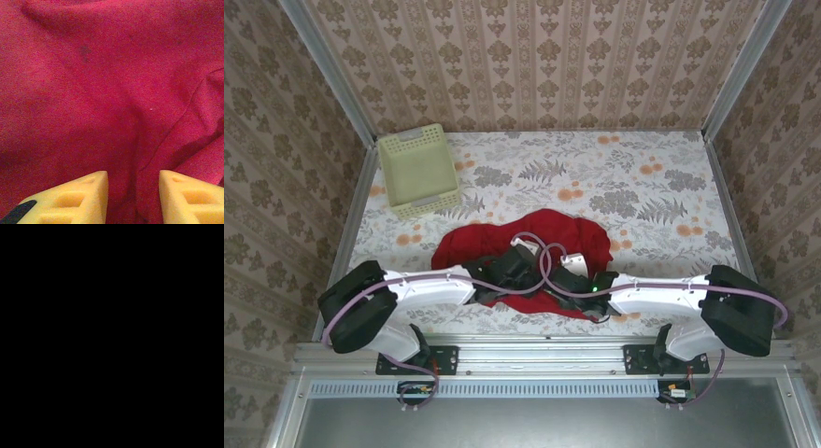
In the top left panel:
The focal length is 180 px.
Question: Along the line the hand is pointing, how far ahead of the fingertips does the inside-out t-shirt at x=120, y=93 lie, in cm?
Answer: 3.3

